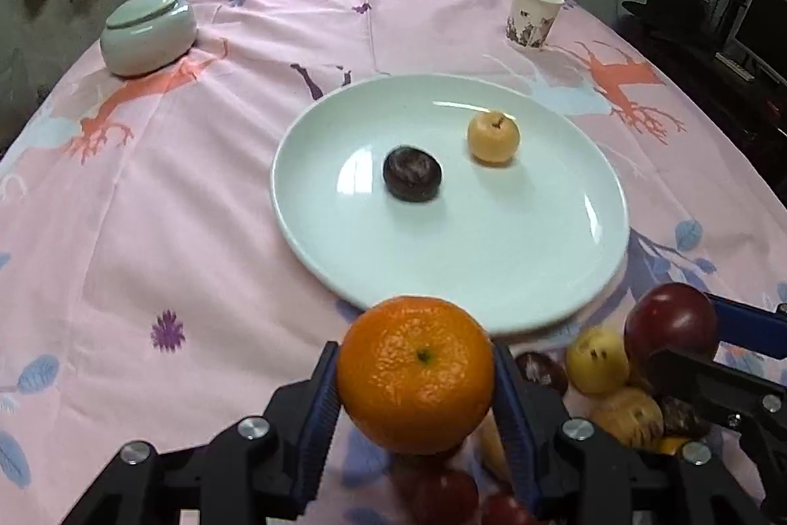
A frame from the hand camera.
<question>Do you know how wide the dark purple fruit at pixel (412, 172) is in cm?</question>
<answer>approx. 4.1 cm</answer>
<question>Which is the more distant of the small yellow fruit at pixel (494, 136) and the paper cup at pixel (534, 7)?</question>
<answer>the paper cup</answer>
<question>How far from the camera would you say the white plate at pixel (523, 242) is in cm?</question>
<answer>approx. 27.9 cm</answer>
